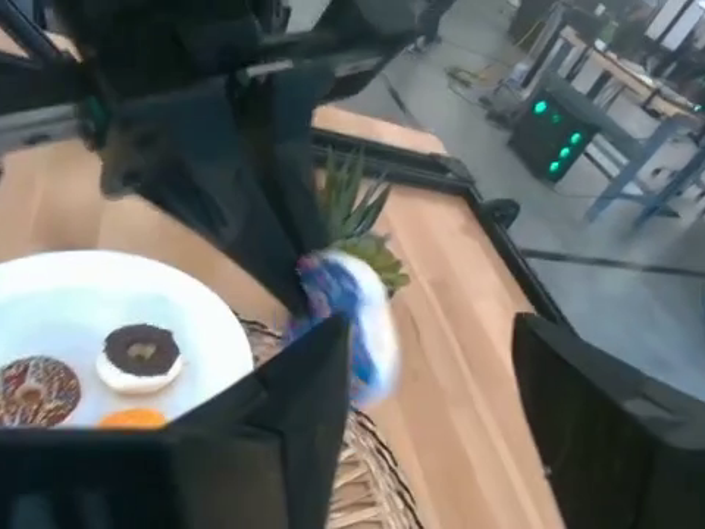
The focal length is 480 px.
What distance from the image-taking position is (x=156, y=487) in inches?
1.44

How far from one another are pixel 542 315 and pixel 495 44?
4.531 metres

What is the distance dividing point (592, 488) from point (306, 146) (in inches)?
5.32

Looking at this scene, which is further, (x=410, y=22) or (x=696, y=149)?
(x=696, y=149)

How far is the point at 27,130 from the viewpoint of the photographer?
13.5cm

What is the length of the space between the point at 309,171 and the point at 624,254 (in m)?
3.475

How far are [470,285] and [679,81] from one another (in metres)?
3.571

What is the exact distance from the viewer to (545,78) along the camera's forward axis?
142.44 inches

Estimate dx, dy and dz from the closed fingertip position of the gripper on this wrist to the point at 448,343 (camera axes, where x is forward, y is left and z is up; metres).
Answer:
(0.373, -0.080, -0.062)

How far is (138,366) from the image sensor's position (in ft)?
1.019

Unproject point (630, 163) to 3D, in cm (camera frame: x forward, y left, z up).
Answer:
(316.5, -192.4, 69.6)

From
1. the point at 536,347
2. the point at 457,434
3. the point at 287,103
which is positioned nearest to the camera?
the point at 536,347

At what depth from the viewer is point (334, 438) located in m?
0.093

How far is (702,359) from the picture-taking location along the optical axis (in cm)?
249.9

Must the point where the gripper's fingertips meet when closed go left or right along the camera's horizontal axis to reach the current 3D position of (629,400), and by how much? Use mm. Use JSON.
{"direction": "right", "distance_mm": 21}

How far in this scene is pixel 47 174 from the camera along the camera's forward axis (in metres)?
0.449

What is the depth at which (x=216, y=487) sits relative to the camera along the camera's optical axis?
4.7 cm

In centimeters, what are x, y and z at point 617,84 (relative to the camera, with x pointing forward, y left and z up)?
(340.0, -197.0, 133.8)

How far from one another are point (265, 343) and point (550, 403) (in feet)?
1.069

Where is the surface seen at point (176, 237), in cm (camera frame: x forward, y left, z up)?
(44.9, 16.0, 2.5)

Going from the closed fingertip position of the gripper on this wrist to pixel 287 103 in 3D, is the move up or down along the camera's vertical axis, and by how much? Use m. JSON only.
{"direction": "up", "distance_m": 0.072}

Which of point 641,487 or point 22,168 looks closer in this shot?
point 641,487

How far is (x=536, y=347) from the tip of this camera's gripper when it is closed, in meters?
0.026

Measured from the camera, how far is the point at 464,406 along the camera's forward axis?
42.8 cm

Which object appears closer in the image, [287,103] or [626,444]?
[626,444]

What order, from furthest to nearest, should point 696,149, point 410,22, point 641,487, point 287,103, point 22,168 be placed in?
point 696,149, point 22,168, point 410,22, point 287,103, point 641,487

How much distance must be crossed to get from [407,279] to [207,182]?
274 mm
